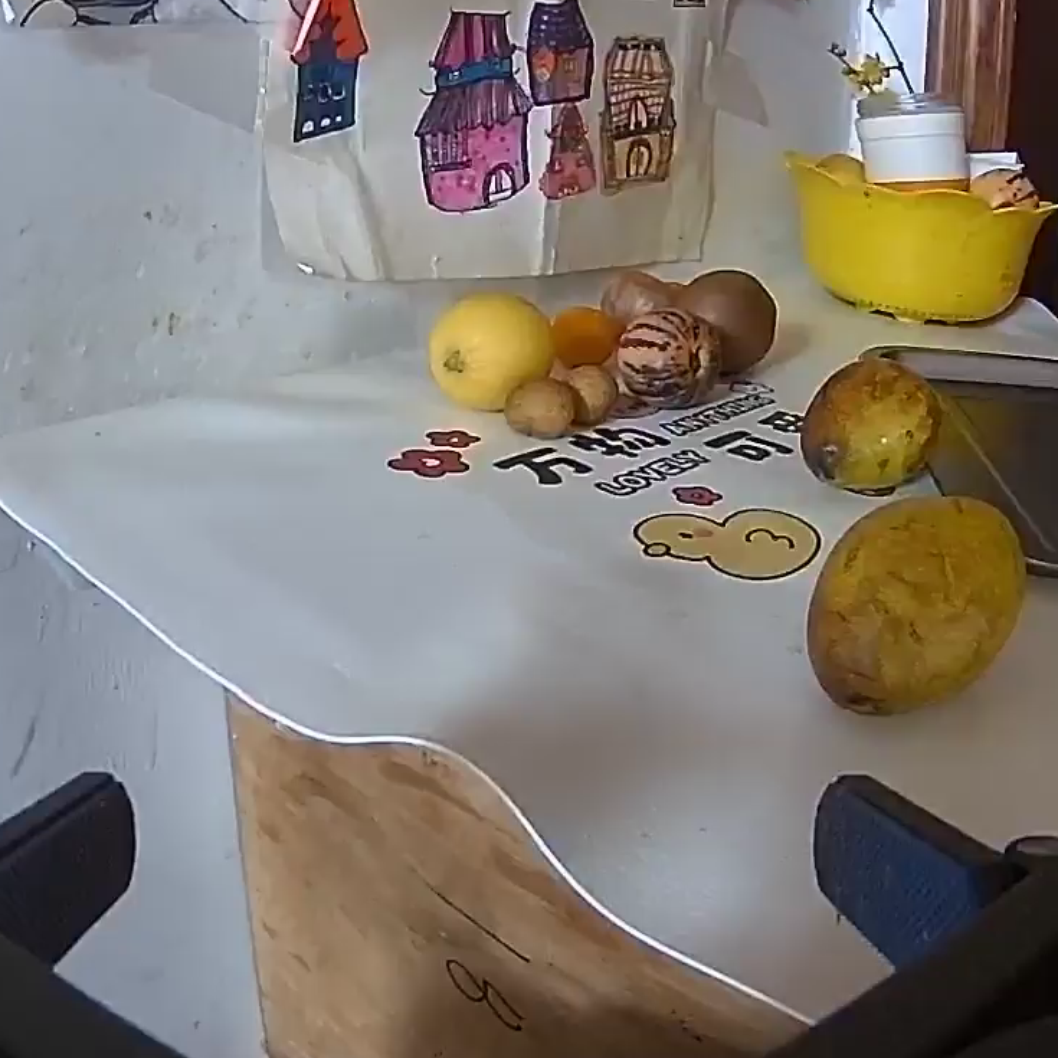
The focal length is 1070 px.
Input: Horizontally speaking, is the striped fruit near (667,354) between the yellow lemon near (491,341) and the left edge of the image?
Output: no
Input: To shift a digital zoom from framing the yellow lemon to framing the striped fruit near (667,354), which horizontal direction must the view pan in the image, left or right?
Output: right
